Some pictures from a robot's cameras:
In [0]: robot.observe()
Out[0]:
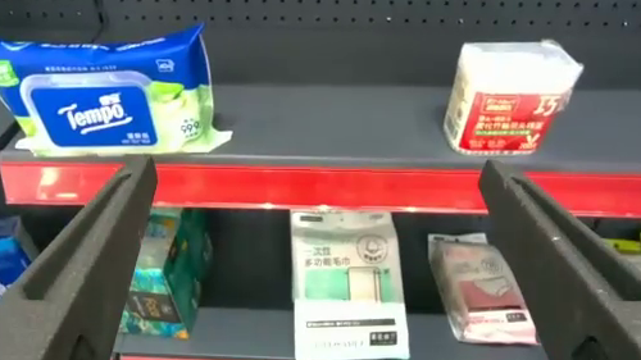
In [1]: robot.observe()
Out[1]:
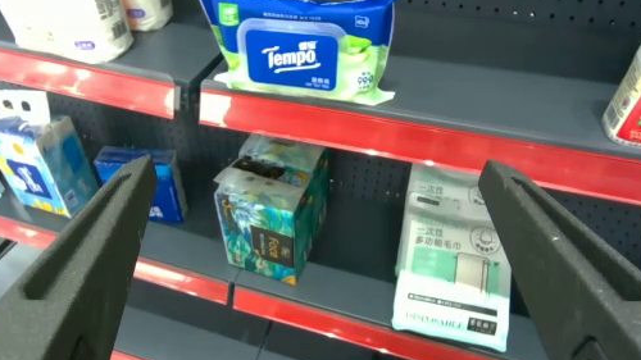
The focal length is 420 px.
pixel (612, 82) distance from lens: 51.1 centimetres
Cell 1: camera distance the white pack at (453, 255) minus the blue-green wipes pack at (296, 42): 28.7 centimetres
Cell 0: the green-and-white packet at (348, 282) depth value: 65.7 centimetres
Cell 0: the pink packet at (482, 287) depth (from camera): 73.1 centimetres
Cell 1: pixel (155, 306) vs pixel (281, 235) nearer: pixel (281, 235)
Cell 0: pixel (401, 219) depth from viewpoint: 84.1 centimetres
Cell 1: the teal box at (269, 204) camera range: 61.4 centimetres
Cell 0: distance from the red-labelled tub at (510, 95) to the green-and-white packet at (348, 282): 39.4 centimetres
